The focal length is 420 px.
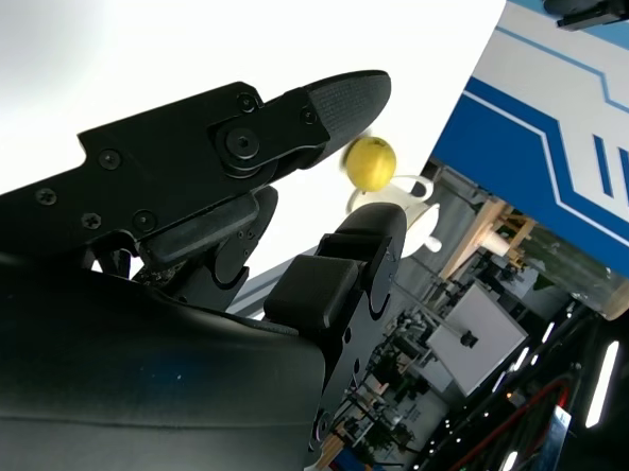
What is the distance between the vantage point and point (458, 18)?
0.52 metres

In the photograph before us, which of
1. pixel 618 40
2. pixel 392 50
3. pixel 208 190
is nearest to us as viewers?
pixel 208 190

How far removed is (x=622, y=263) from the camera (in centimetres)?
118.1

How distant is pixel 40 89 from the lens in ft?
0.72

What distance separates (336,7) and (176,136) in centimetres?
32.5

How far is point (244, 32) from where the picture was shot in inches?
11.70

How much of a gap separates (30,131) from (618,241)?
1.39 meters

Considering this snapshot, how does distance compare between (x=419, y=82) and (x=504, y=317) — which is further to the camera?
(x=504, y=317)

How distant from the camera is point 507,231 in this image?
1.67 metres

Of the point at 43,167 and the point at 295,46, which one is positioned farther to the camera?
the point at 295,46

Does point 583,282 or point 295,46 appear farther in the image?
point 583,282

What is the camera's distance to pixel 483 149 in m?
1.32

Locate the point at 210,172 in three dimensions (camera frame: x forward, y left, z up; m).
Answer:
(0.084, 0.020, 0.013)

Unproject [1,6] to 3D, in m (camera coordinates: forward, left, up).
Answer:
(0.189, 0.139, 0.102)

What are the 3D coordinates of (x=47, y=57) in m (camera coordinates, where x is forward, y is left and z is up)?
(0.213, 0.135, 0.090)

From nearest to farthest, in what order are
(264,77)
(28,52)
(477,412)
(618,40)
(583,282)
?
(28,52) → (264,77) → (618,40) → (583,282) → (477,412)

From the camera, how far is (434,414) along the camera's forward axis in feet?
19.11

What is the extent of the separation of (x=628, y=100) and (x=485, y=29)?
69.2 centimetres

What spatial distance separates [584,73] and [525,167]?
294 millimetres

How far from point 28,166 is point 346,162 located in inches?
13.03

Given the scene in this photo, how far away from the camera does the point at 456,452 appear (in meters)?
5.67

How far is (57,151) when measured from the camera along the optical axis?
247 mm

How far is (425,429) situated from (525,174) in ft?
17.93
